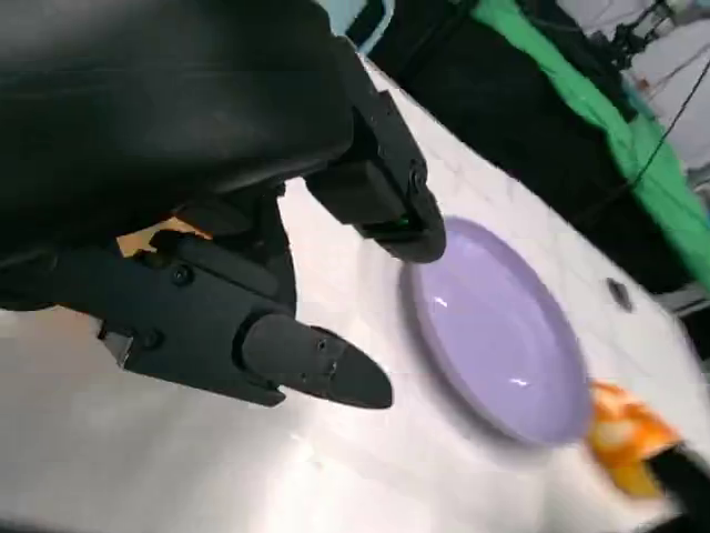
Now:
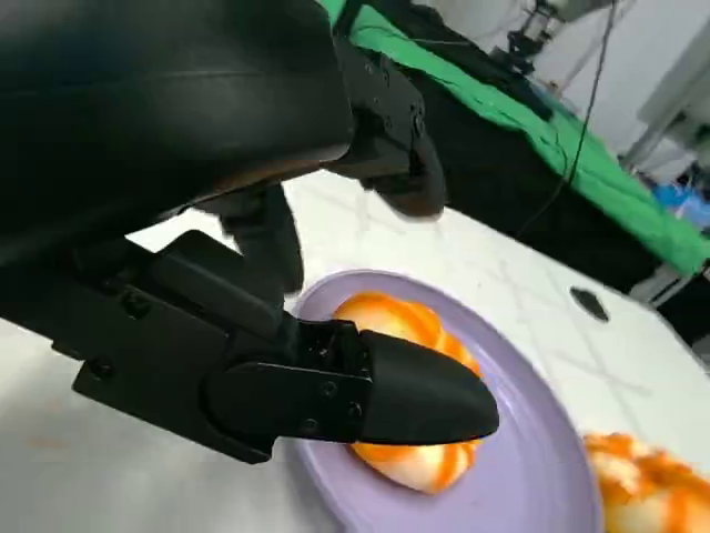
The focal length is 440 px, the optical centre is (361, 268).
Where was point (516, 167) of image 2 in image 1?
[588, 161]
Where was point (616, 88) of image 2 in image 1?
[709, 100]
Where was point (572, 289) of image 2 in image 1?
[609, 279]
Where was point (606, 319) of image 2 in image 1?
[629, 309]
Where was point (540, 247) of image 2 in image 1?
[588, 238]
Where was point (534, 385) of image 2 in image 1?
[563, 331]
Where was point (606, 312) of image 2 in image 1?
[630, 304]
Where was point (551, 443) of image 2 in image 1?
[566, 371]
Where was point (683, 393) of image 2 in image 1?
[674, 382]
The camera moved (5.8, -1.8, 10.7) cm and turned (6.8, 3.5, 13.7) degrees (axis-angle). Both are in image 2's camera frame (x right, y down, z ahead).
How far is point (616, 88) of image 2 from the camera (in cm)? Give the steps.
In image 1: (709, 100)
Lens distortion: too large to triangulate
Depth ~ 177.6 cm
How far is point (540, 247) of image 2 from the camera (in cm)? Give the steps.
In image 1: (588, 238)
Lens distortion: small
With the camera's turn undone = (588, 238) rotated by (-6.8, -3.5, -13.7) degrees = (547, 242)
Parallax in x = 547 - 540 = 7 px, too small to triangulate
Depth ~ 79.6 cm
